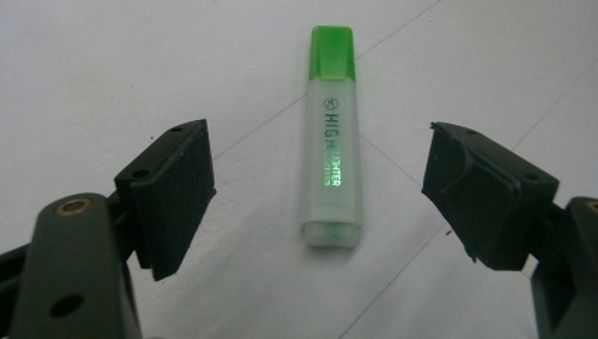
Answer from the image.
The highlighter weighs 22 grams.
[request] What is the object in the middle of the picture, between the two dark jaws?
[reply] It is a highlighter pen.
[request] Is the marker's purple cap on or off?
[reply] It's on, but it's green.
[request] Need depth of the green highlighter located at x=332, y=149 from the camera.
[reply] About 5.3 inches
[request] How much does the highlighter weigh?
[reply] 22 grams
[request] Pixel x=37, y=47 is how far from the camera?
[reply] About 7.2 inches
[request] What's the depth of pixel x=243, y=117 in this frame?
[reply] About 6.2 inches
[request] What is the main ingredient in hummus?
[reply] Chickpeas
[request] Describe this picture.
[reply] A highlighter lies on a pale surface marked with thin lines, between the two dark jaws of a gripper.
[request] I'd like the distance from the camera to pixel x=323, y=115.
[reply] About 5.6 inches
